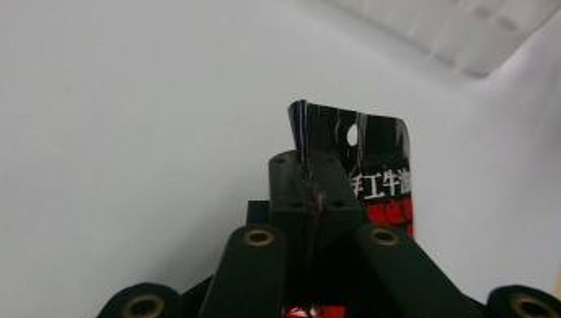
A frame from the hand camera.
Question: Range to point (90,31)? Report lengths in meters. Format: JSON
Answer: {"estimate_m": 0.30}

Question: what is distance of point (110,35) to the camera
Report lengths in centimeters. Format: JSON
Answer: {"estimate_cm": 30}

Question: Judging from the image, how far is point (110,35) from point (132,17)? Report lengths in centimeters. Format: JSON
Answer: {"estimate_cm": 3}

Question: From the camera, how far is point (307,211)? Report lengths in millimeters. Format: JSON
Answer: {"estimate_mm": 82}

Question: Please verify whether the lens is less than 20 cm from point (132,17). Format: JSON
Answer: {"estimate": false}

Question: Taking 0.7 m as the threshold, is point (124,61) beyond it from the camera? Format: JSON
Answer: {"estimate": false}

